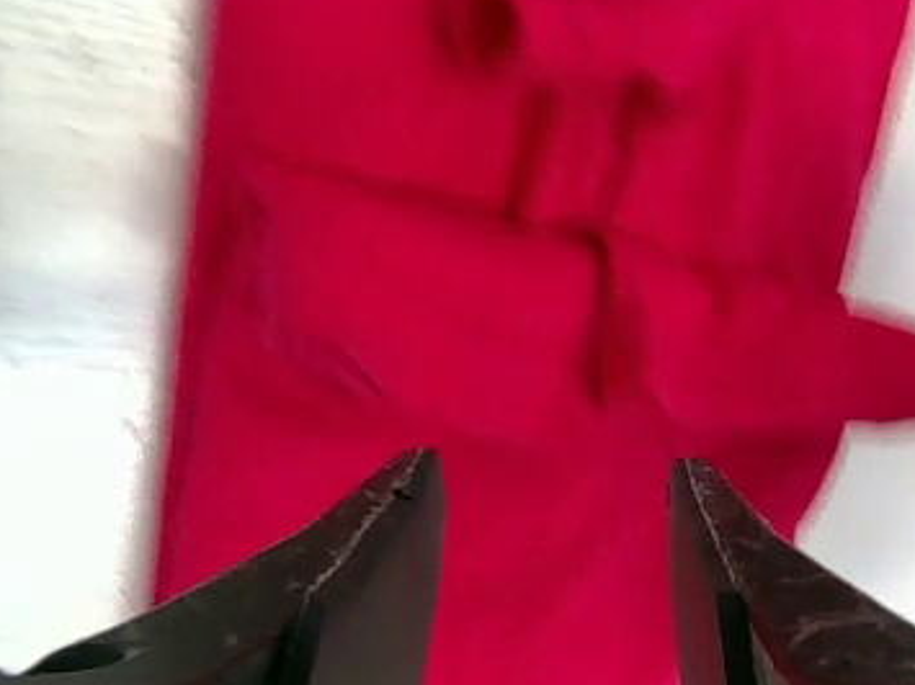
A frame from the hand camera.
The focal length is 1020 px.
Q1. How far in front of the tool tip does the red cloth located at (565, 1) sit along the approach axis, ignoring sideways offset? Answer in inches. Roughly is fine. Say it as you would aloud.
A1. four inches

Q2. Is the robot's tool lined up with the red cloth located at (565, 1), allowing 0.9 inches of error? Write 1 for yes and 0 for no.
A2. 1

